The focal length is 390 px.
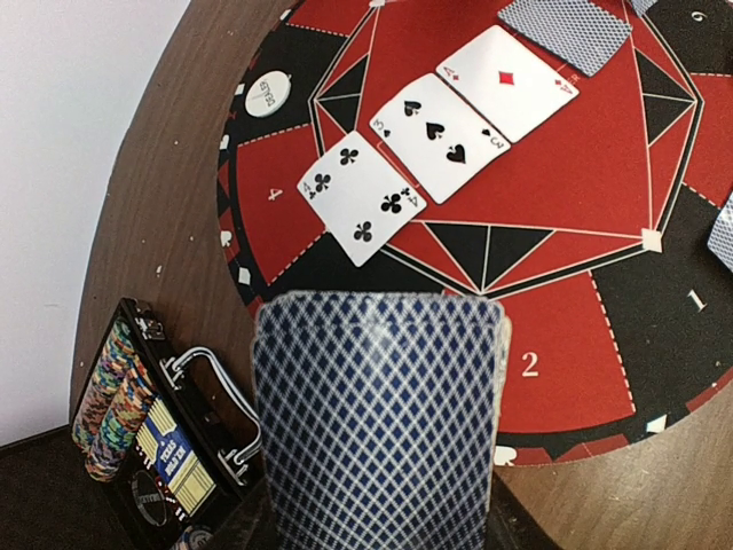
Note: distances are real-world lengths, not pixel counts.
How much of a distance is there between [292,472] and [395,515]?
23 mm

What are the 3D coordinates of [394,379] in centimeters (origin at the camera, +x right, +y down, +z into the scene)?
(0.3, 1.7, 6.8)

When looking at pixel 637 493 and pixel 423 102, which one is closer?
pixel 637 493

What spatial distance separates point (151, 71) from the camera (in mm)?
408

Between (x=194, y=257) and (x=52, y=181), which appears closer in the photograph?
(x=194, y=257)

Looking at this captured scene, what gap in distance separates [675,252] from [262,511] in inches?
9.32

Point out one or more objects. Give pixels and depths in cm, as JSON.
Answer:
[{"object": "white dealer disc", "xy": [270, 92], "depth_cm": 30.2}, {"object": "open black chip case", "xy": [143, 447], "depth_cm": 28.7}]

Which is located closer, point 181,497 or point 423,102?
point 423,102

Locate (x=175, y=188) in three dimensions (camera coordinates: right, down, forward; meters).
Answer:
(-0.203, -0.098, 0.343)

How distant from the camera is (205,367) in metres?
0.301

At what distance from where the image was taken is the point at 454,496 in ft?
0.226

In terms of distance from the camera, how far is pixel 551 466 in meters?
0.196

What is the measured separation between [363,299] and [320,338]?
0.011 m

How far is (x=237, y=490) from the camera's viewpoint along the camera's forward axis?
9.39 inches

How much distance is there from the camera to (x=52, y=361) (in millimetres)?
386

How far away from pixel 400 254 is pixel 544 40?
0.186m

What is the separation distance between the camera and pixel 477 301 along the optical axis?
0.071m

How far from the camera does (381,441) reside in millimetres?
68
